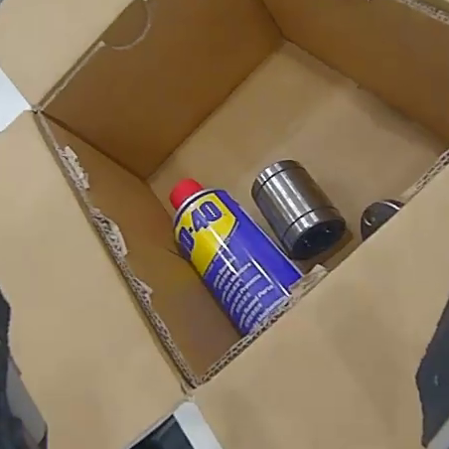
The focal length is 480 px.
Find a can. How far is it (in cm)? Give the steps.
Position in the image: (241, 267)
Edges: (198, 274), (254, 223)
Size in pixels = sqrt((254 - 198)^2 + (274 - 223)^2) = 76 px
True size: about 6.0 cm
Depth = focal length * true size / size in pixels = 480 * 6.0 / 76 = 37.9 cm
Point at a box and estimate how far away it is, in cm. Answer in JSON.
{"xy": [352, 20], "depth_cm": 34.8}
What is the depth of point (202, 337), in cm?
30.2
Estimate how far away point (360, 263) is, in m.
0.22
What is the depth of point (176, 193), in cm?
43.0
